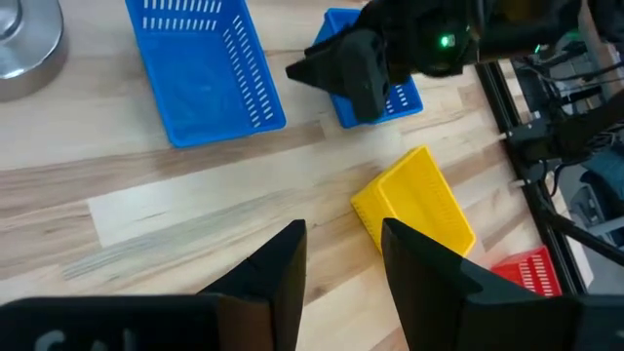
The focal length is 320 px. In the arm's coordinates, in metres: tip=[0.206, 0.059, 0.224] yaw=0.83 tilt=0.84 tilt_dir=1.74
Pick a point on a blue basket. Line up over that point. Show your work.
Blue basket: pixel (217, 100)
Going straight down, the gripper lands at: (185, 256)
Error right in the picture ≈ 0.014 m
Error up in the picture ≈ 0.164 m
Picture right, in the arm's axes = (cos(yaw), sin(yaw)) = (cos(0.83), sin(0.83)) = (0.675, 0.738)
Picture up, in the arm's axes = (-sin(yaw), cos(yaw)) = (-0.738, 0.675)
Move = error right * picture right + error up * picture up = 0.014 * (0.675, 0.738) + 0.164 * (-0.738, 0.675) = (-0.112, 0.121) m
New position = tip + move = (0.206, 0.059) + (-0.112, 0.121) = (0.094, 0.180) m
Length of the move = sqrt((-0.112)^2 + 0.121^2) = 0.165 m
Lined up before moving (within 0.02 m)? 0.165 >= 0.02, so no
